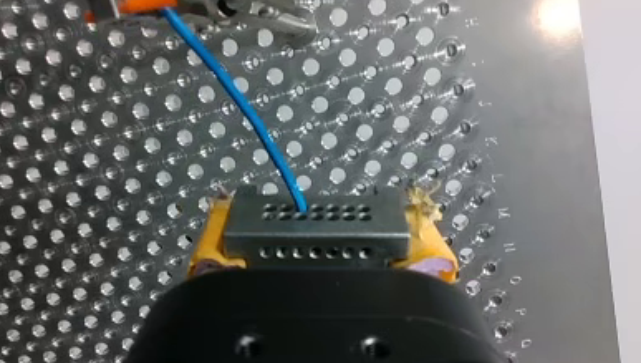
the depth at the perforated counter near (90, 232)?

0.31 m

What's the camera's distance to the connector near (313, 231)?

0.12 m

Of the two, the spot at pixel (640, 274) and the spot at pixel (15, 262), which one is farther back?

The spot at pixel (15, 262)

